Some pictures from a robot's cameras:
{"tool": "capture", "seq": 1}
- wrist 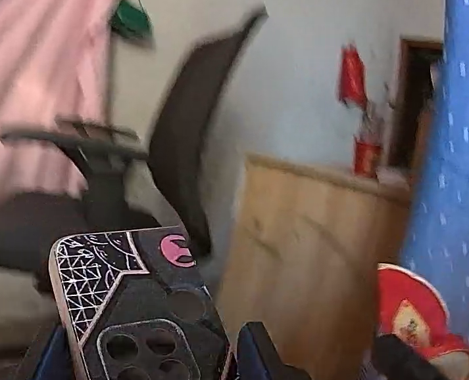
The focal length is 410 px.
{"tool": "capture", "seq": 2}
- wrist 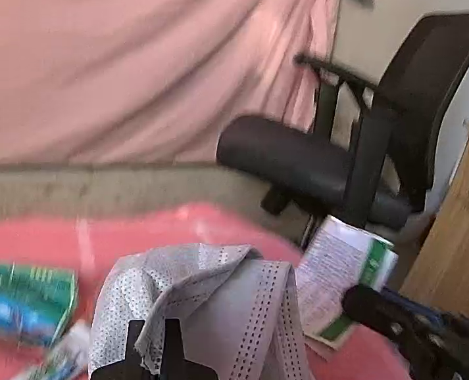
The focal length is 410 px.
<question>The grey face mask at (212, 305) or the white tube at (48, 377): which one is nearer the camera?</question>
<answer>grey face mask</answer>
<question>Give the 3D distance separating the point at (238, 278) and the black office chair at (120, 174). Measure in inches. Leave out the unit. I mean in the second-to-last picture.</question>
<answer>13.7</answer>
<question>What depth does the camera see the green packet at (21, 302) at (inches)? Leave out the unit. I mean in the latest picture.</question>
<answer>8.4</answer>
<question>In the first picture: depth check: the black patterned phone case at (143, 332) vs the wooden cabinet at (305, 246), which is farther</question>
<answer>wooden cabinet</answer>
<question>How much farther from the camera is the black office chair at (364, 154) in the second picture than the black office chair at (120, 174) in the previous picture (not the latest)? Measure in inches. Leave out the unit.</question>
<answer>4.1</answer>
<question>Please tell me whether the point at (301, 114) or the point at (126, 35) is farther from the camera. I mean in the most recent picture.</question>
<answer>point at (301, 114)</answer>
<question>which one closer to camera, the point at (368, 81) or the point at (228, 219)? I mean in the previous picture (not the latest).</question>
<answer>point at (228, 219)</answer>
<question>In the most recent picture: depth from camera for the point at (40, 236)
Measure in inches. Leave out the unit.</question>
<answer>11.0</answer>
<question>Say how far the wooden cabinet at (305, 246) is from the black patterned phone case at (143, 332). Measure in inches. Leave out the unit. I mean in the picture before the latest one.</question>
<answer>24.6</answer>
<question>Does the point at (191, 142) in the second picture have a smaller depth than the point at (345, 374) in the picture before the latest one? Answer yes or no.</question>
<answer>No</answer>
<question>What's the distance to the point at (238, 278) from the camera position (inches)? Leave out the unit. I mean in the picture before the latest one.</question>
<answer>31.5</answer>
